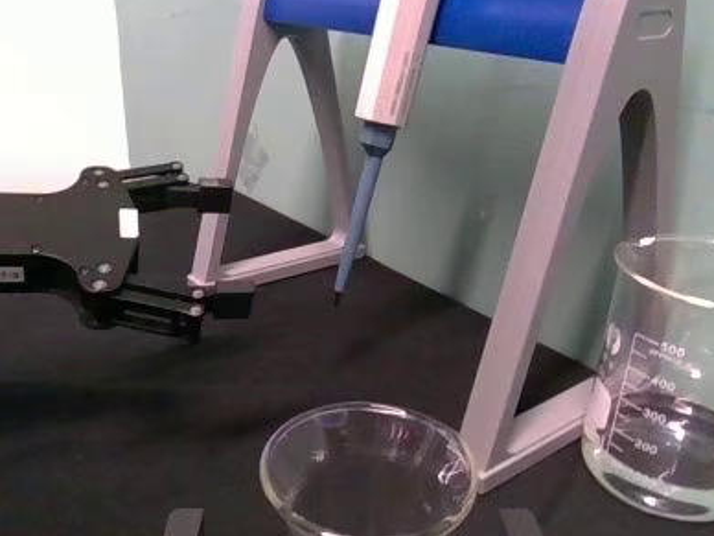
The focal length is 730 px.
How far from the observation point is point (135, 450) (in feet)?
1.237

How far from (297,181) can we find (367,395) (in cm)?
33.6

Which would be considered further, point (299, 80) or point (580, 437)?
point (299, 80)

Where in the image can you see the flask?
(368, 494)

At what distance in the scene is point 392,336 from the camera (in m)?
0.516

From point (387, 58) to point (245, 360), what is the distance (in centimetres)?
21.2

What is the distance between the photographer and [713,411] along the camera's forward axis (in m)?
0.330

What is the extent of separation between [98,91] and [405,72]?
2.439 ft

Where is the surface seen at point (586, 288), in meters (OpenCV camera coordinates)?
(0.149, 0.014, 0.482)

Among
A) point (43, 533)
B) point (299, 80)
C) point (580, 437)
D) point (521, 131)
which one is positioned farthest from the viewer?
point (299, 80)

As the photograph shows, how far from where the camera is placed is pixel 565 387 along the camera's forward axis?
0.462 metres

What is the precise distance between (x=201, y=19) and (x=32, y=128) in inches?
13.08

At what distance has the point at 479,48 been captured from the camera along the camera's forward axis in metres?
0.372

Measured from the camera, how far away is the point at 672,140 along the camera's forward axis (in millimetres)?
371

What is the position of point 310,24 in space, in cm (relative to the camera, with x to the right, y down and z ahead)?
(-3.1, -15.7, 47.5)

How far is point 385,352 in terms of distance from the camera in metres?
0.492

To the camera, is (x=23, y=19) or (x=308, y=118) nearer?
(x=308, y=118)

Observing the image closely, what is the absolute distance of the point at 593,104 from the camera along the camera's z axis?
319mm
